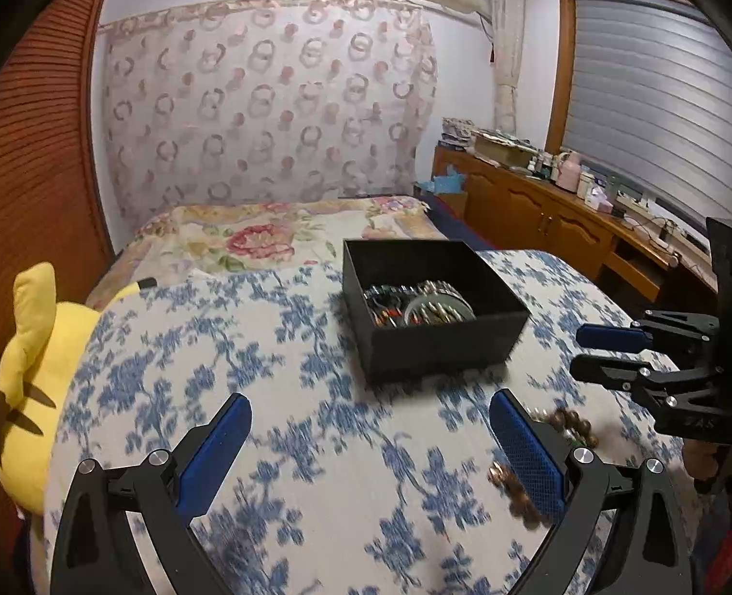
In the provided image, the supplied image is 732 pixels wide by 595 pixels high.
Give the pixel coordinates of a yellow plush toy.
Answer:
(39,368)

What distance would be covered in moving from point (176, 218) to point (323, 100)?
4.128 feet

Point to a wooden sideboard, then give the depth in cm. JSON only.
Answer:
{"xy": [565, 214], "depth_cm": 119.8}

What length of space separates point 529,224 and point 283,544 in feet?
5.61

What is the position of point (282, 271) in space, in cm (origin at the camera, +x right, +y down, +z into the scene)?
(-9.6, -3.0, 33.2)

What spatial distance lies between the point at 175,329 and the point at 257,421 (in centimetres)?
13.6

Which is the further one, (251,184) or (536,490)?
(251,184)

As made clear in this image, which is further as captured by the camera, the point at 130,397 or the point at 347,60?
the point at 347,60

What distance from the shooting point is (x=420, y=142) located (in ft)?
6.74

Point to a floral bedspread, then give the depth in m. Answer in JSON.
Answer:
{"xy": [275, 233], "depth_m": 1.074}

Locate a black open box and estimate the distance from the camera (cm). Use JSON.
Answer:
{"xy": [435, 301], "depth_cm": 26.5}

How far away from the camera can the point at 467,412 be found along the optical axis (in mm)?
196

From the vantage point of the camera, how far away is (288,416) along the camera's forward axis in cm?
18.5

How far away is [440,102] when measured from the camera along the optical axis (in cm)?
188.8

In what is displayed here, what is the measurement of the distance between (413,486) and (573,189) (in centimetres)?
180.2

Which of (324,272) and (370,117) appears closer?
(324,272)

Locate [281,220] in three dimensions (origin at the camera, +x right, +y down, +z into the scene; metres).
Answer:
(-0.351, -0.319, 1.168)

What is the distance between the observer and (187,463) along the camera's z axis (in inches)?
2.45

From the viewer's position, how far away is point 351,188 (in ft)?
6.86

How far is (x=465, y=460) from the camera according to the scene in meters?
0.17

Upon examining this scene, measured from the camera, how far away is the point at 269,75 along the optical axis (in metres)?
1.43
